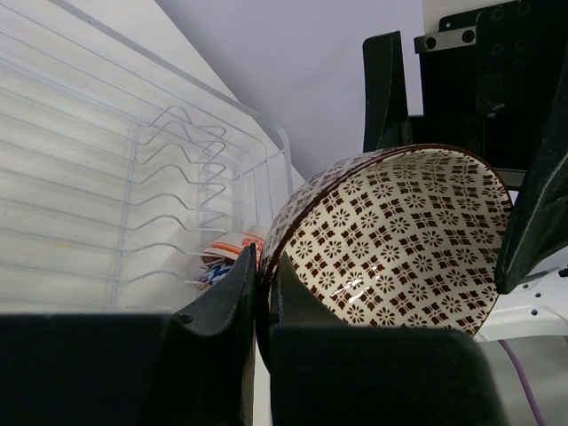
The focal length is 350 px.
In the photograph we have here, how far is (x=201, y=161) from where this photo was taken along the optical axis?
0.54 m

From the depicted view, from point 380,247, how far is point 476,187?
0.06 m

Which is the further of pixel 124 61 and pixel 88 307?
pixel 124 61

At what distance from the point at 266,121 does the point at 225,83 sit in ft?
0.61

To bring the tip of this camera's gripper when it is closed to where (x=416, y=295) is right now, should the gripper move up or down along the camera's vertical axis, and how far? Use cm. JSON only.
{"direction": "down", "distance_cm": 2.5}

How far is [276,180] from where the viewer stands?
0.66m

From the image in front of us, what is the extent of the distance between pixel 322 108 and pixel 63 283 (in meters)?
0.52

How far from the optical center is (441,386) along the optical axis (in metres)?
0.03

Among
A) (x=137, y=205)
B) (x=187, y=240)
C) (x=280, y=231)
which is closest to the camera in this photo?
(x=280, y=231)

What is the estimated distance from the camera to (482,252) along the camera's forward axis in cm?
16.9

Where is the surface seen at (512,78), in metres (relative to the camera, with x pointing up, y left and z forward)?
(0.068, -0.115, 0.172)

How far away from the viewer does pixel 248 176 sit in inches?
23.77

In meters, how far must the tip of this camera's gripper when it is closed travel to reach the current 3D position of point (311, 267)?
0.04

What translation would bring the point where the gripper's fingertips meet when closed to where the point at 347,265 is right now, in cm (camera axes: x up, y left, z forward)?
(-1.0, -4.1, 3.9)

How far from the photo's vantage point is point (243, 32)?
638 millimetres

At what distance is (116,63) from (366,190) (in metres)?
0.48

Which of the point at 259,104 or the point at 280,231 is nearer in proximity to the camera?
the point at 280,231

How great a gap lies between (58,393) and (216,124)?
606 mm

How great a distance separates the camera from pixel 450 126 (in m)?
0.20

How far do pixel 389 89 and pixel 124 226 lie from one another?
334 millimetres

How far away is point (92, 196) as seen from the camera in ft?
1.30

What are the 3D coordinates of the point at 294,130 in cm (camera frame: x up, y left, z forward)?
(17.5, -2.4, 72.0)

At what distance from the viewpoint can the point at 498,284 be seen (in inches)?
5.44

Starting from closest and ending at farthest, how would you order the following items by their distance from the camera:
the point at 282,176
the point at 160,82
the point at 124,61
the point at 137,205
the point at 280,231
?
the point at 280,231 → the point at 137,205 → the point at 124,61 → the point at 160,82 → the point at 282,176

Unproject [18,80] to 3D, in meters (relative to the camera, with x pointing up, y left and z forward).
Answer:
(0.152, 0.299, 0.388)

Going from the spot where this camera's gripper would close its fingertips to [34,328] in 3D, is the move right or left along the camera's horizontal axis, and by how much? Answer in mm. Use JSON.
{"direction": "left", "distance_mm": 18}

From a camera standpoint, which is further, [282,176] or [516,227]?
[282,176]
